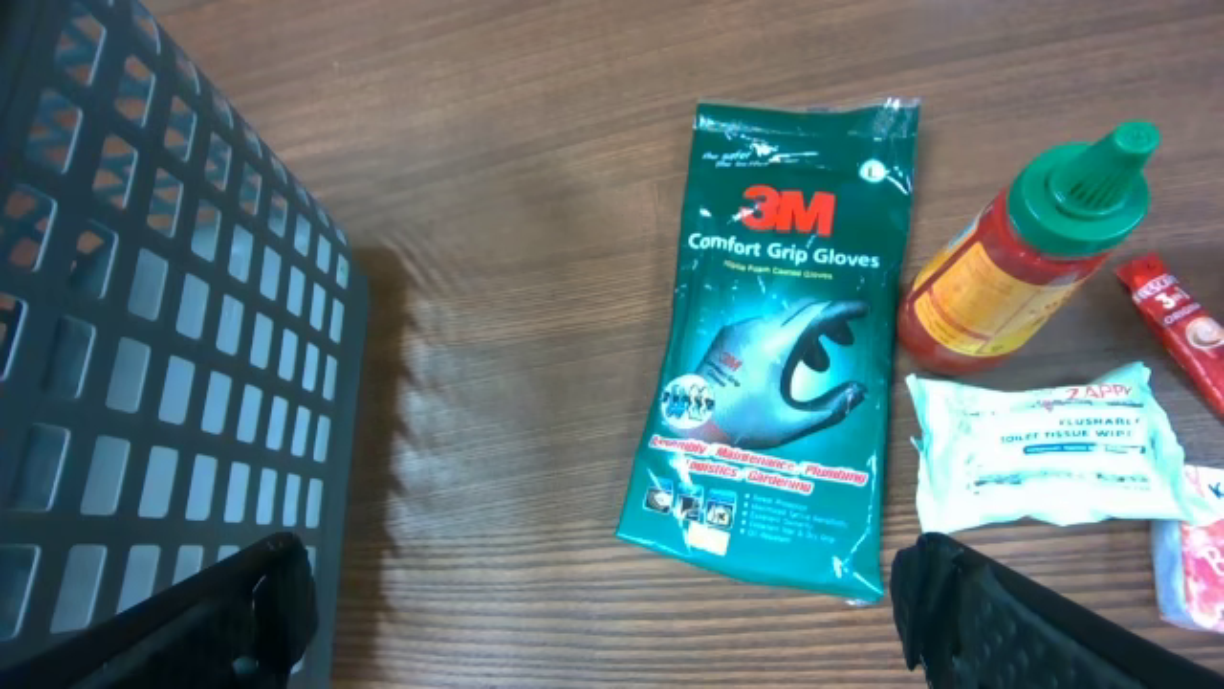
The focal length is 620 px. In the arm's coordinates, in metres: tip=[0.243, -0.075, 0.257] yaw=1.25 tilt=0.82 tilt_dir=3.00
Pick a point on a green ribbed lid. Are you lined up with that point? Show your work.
Green ribbed lid: at (1077, 200)
Where the gripper would land if lowered vertically: (699, 567)
Offset right in the image ~ 0.141 m
Offset up in the image ~ 0.120 m
Image right, in the arm's axes = (cos(yaw), sin(yaw)) = (cos(1.25), sin(1.25)) = (0.315, 0.949)
Image up, in the arm's axes = (-sin(yaw), cos(yaw)) = (-0.949, 0.315)
Move = offset right * image right + offset up * image up = 0.141 * (0.315, 0.949) + 0.120 * (-0.949, 0.315) = (-0.069, 0.172) m
New position = tip + move = (0.243, -0.075) + (-0.069, 0.172) = (0.174, 0.097) m
Length of the move = sqrt((-0.069)**2 + 0.172**2) = 0.185 m
Lined up (within 0.02 m)? 0.185 >= 0.02, so no
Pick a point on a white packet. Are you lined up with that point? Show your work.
White packet: at (1060, 456)
Where the gripper would land if lowered vertically: (699, 567)
Offset right in the image ~ 0.176 m
Offset up in the image ~ 0.052 m
Image right, in the arm's axes = (cos(yaw), sin(yaw)) = (cos(1.25), sin(1.25)) = (0.315, 0.949)
Image up, in the arm's axes = (-sin(yaw), cos(yaw)) = (-0.949, 0.315)
Move = offset right * image right + offset up * image up = 0.176 * (0.315, 0.949) + 0.052 * (-0.949, 0.315) = (0.006, 0.183) m
New position = tip + move = (0.243, -0.075) + (0.006, 0.183) = (0.249, 0.108) m
Length of the move = sqrt(0.006**2 + 0.183**2) = 0.183 m
Lined up (within 0.02 m)? 0.183 >= 0.02, so no
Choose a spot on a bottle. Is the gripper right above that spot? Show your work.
Bottle: at (1001, 278)
Where the gripper would land if lowered vertically: (699, 567)
Offset right in the image ~ 0.132 m
Offset up in the image ~ 0.112 m
Image right, in the arm's axes = (cos(yaw), sin(yaw)) = (cos(1.25), sin(1.25)) = (0.315, 0.949)
Image up, in the arm's axes = (-sin(yaw), cos(yaw)) = (-0.949, 0.315)
Move = offset right * image right + offset up * image up = 0.132 * (0.315, 0.949) + 0.112 * (-0.949, 0.315) = (-0.065, 0.161) m
New position = tip + move = (0.243, -0.075) + (-0.065, 0.161) = (0.178, 0.086) m
Length of the move = sqrt((-0.065)**2 + 0.161**2) = 0.174 m
Lined up (within 0.02 m)? 0.174 >= 0.02, so no
